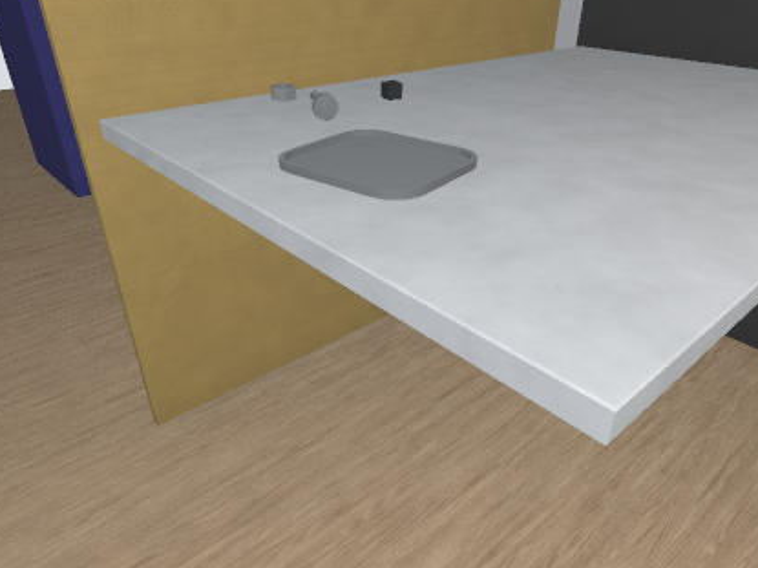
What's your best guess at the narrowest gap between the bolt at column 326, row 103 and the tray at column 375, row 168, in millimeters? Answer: 96 millimetres
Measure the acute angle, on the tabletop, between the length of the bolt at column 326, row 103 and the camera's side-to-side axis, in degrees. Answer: 73 deg
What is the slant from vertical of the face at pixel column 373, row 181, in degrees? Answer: 85 deg
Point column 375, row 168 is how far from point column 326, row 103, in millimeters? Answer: 238 millimetres
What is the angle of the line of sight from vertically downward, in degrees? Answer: 60 deg
